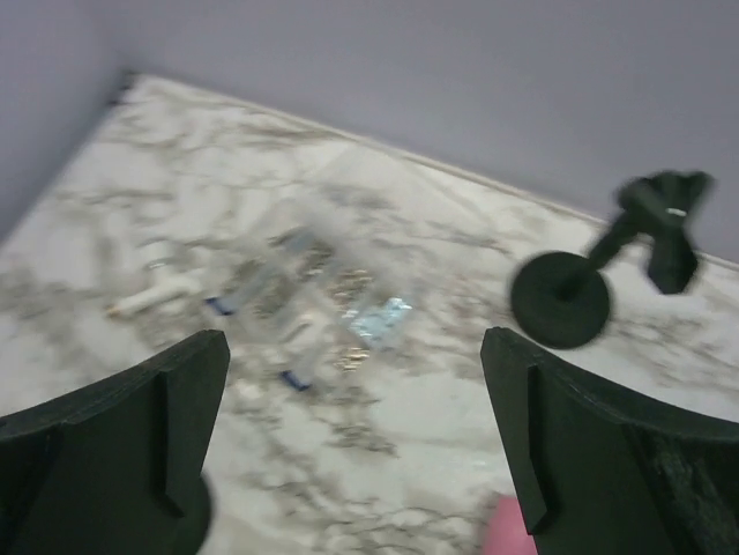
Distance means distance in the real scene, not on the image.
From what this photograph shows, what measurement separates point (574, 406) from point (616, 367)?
437 millimetres

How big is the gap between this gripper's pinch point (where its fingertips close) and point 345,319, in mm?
348

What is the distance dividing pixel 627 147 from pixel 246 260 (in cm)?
42.0

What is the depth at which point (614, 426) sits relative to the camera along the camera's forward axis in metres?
0.070

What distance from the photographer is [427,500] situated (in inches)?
16.82

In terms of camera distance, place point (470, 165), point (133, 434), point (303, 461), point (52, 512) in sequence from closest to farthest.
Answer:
point (52, 512) < point (133, 434) < point (303, 461) < point (470, 165)

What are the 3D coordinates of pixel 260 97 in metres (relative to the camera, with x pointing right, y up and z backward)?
(-0.155, 0.251, -0.622)

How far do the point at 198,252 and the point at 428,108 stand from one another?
0.319m

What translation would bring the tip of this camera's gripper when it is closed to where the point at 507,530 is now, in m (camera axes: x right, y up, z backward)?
(0.120, -0.192, -0.231)

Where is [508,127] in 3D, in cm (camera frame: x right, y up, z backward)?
(14.3, 16.0, -47.6)

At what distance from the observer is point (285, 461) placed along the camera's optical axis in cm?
45.0

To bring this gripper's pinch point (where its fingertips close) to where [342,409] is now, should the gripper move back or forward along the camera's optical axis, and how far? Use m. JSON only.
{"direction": "forward", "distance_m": 0.316}

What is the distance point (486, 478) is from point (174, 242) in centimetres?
44.1

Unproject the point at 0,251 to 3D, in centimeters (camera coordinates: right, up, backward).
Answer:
(-47.2, 3.6, -56.9)

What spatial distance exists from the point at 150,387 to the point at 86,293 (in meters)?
0.530

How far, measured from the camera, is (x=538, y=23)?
0.361m

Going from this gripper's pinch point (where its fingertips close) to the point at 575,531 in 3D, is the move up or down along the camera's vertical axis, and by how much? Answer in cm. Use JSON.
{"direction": "down", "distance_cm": 2.7}

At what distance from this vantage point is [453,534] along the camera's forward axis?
415mm

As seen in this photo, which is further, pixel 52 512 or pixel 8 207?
pixel 8 207

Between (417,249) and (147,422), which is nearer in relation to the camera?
(147,422)

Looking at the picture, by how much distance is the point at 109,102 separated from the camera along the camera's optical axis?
2.240 ft

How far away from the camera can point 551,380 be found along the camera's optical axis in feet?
0.312

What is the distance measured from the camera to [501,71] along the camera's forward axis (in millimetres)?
416

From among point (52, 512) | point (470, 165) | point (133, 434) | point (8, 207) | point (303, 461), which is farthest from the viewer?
point (8, 207)

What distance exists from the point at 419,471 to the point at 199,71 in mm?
586

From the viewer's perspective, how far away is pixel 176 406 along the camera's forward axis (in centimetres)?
11.0

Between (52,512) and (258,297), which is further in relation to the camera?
(258,297)
